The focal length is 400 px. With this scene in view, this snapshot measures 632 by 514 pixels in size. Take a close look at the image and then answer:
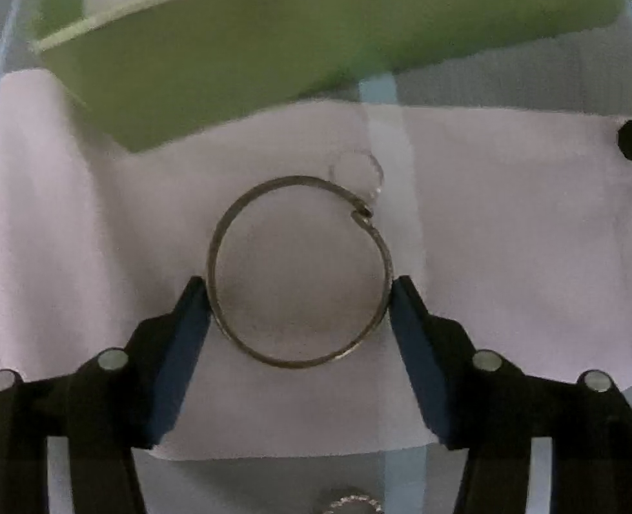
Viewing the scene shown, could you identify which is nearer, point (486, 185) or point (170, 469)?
point (170, 469)

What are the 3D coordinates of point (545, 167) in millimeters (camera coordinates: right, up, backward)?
(99, 34, -147)

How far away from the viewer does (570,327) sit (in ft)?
0.461

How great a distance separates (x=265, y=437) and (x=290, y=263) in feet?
0.207

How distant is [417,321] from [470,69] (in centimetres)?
11.6

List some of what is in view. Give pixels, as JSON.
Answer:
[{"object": "large dark metal bangle", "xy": [295, 184]}, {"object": "thin small ring", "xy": [357, 169]}]

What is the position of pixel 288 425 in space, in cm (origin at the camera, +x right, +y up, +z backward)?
(-0.9, -6.0, -13.1)

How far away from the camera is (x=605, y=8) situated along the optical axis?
136 millimetres

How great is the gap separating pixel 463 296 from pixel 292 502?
99 mm

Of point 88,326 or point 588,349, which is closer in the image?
point 88,326

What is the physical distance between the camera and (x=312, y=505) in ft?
0.417

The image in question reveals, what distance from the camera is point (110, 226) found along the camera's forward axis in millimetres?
124

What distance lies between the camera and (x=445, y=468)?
0.132 metres

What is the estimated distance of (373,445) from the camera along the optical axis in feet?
0.432

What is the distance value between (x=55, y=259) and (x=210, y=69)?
0.083 meters

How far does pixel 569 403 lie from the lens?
0.070 metres

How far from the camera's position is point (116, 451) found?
57mm
